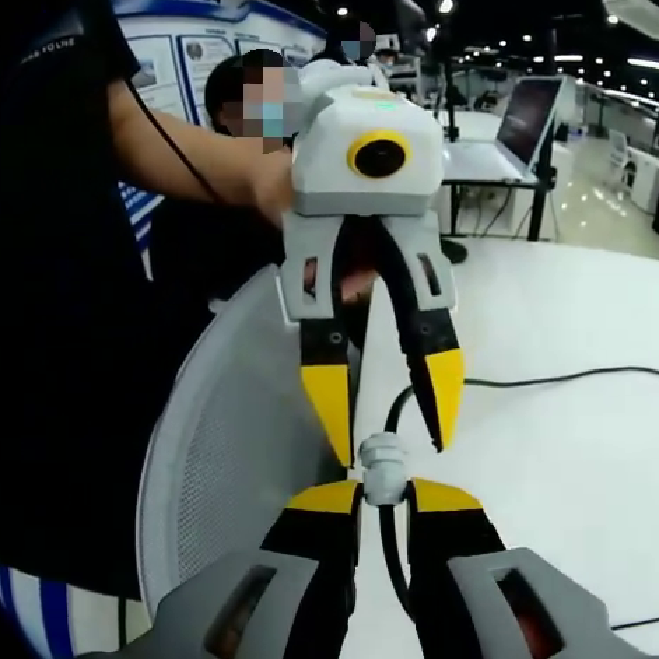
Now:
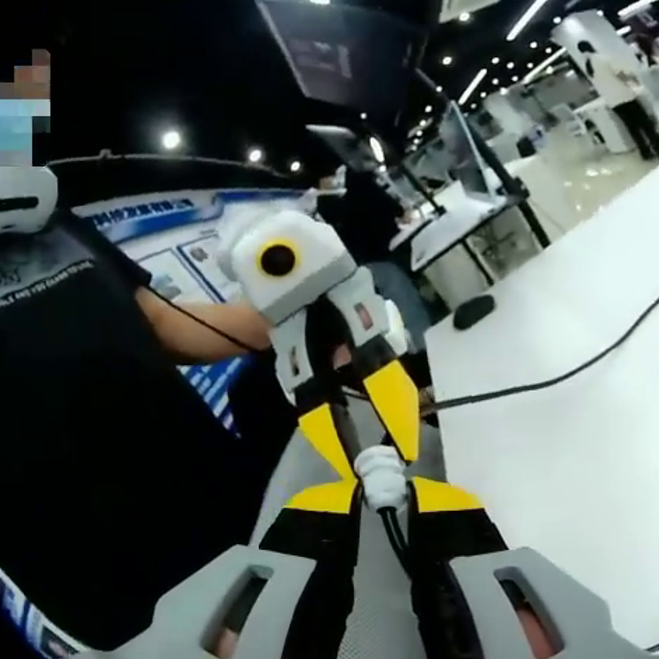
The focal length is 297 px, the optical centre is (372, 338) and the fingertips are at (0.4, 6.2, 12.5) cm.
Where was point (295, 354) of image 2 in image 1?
[314, 270]
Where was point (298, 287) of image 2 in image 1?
[366, 195]
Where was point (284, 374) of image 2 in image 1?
[292, 290]
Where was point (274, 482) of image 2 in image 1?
[189, 370]
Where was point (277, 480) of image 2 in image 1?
[193, 370]
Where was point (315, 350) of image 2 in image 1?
[336, 274]
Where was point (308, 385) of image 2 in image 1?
[323, 324]
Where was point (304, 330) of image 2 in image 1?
[334, 244]
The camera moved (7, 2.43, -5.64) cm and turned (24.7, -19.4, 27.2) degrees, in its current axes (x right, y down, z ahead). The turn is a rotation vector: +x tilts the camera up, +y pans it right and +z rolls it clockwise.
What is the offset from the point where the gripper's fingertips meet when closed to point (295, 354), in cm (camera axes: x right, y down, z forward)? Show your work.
Same point in image 1: (314, 270)
Lens distortion: small
Without the rotation = (314, 270) rotated by (-24.7, 19.4, -27.2) degrees = (419, 407)
Parallax in x = 419 - 295 = 124 px
Pixels from centre = 419 - 372 = 47 px
Depth = (focal length × move right - pixels from centre × move ahead) / parallax = (297 × 7 - 47 × (-5.64)) / 124 = (2079 - (-265.08)) / 124 = 2344.08 / 124 = 18.9 cm
Right of the camera = (x - centre x) × depth / focal length = (295 - 372) × 18.9 / 297 = -4.9 cm
Down from the camera = (y - centre y) × depth / focal length = (354 - 338) × 18.9 / 297 = 1.0 cm
From the fingertips = (right, down, depth) - fingertips = (-4.9, 1.0, 18.9) - (0.4, 6.2, 12.5) = (-5.3, -5.2, 6.4) cm
Between the fingers? no
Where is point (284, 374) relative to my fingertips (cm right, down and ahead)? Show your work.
Same point in image 1: (292, 290)
Lens distortion: small
Without the rotation = (292, 290) rotated by (-24.7, 19.4, -27.2) degrees = (409, 435)
Parallax in x = 409 - 284 = 125 px
Pixels from centre = 409 - 372 = 37 px
Depth = (focal length × move right - pixels from centre × move ahead) / parallax = (297 × 7 - 37 × (-5.64)) / 125 = (2079 - (-208.68)) / 125 = 2287.68 / 125 = 18.3 cm
Right of the camera ≈ -5.6 cm
Down from the camera ≈ 2.3 cm
From the fingertips = (right, down, depth) - fingertips = (-5.6, 2.3, 18.3) - (0.4, 6.2, 12.5) = (-6.0, -3.9, 5.8) cm
Between the fingers? no
